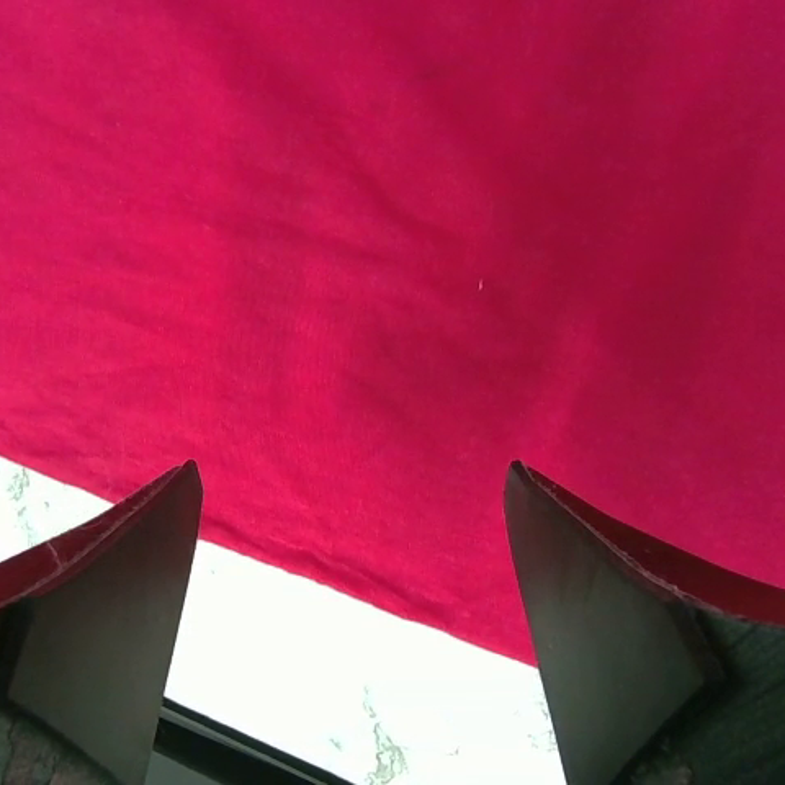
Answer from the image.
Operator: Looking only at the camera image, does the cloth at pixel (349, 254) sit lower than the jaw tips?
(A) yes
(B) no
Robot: (B)
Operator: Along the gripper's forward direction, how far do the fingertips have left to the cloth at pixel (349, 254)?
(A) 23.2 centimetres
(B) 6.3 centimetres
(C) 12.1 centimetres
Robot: (B)
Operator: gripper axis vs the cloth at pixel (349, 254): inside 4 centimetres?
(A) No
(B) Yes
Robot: (B)
